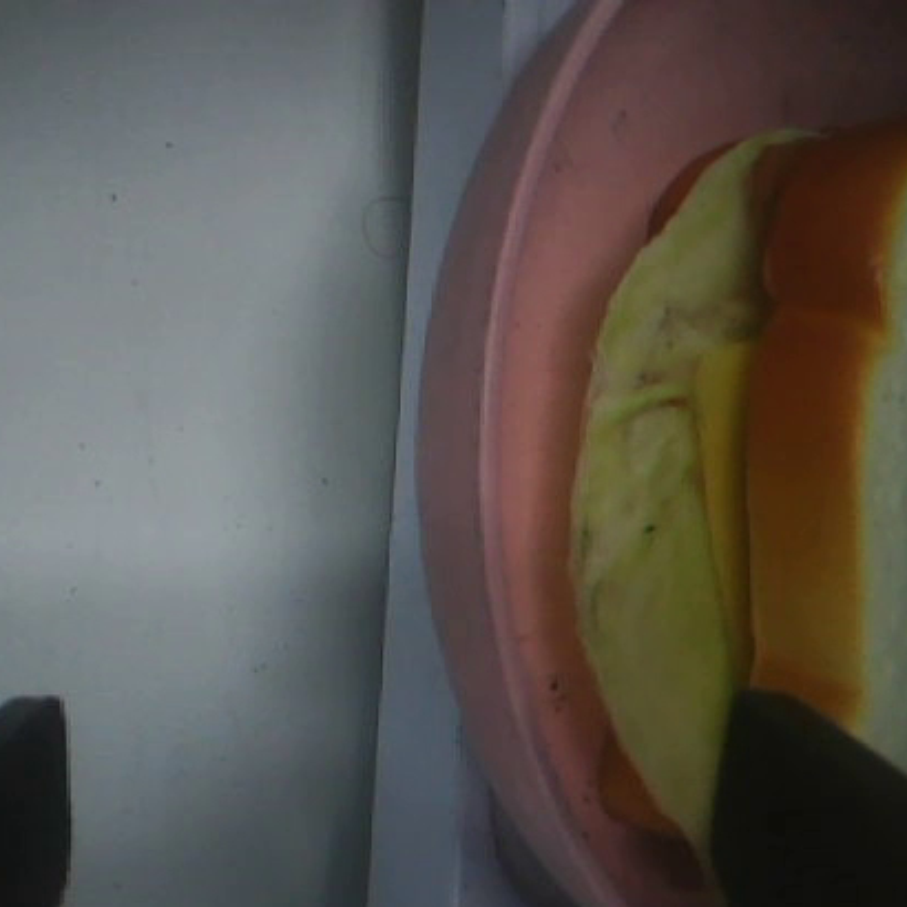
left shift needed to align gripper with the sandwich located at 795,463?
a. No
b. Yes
a
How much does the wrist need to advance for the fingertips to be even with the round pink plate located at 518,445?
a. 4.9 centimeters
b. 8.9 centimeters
b
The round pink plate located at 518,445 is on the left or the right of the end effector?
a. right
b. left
a
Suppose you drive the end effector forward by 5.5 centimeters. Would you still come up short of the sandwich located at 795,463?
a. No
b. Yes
b
